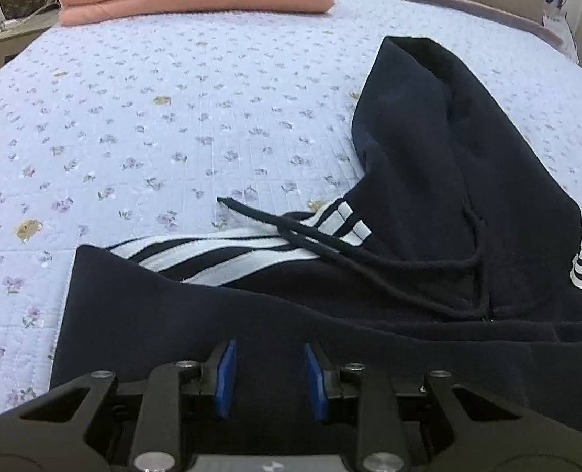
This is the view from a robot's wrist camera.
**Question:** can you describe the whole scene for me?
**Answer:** a dark garment with a drawstring is spread loosely over a pale bedspread with little flowers on it. something salmon-pink sits at the far edge of the bed, and black gripper parts with blue tips poke in from the bottom.

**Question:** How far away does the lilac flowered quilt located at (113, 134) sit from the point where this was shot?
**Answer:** About 344mm

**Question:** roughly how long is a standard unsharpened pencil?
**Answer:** it's about 19 centimetres long.

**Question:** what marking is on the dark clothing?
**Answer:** white stripes

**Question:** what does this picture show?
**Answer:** a dark piece of clothing lying on a flowered bed cover, with a gripper's fingers at the bottom edge.

